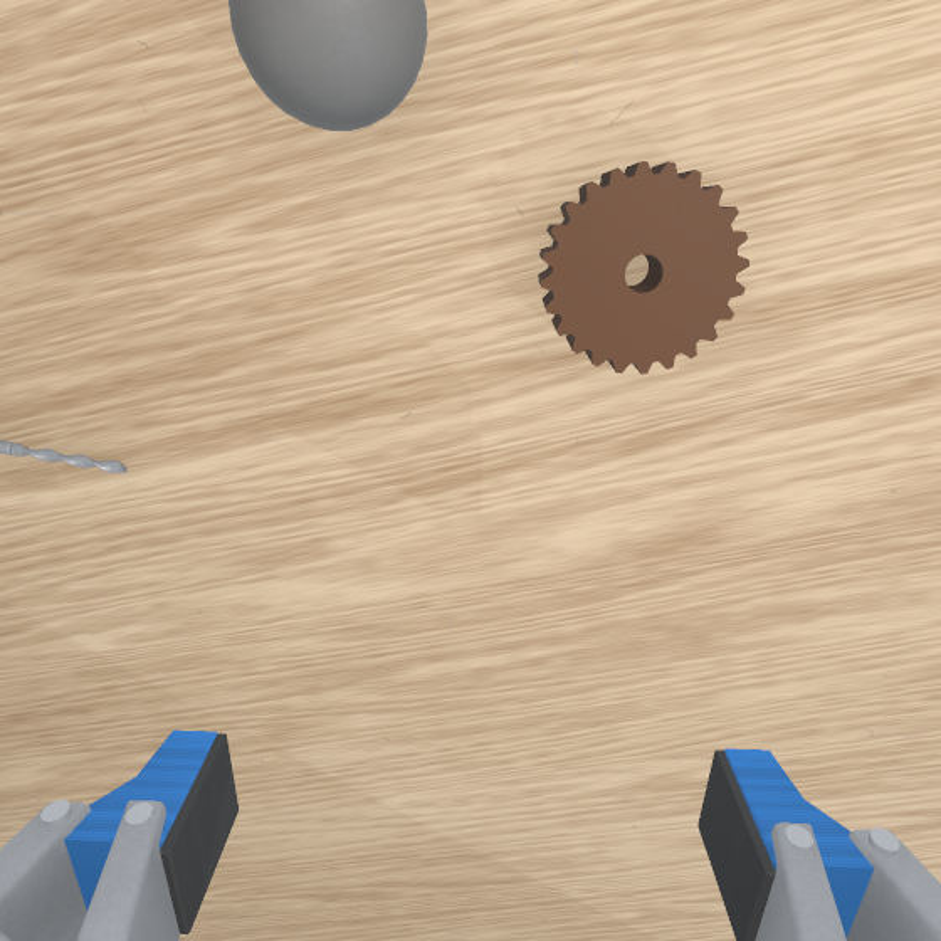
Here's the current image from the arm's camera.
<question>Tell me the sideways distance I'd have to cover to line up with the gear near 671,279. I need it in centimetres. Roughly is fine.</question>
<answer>Best guess: 5 centimetres right.</answer>
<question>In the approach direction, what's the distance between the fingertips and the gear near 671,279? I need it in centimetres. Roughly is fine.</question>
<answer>6 centimetres more.</answer>
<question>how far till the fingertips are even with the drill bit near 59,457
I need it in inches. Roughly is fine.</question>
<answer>About 3 inches.</answer>
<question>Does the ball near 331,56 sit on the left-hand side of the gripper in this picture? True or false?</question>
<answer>true</answer>
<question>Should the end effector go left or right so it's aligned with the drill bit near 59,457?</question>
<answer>Left, that's it.</answer>
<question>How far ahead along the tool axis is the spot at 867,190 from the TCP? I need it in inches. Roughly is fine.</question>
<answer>Still 3 inches.</answer>
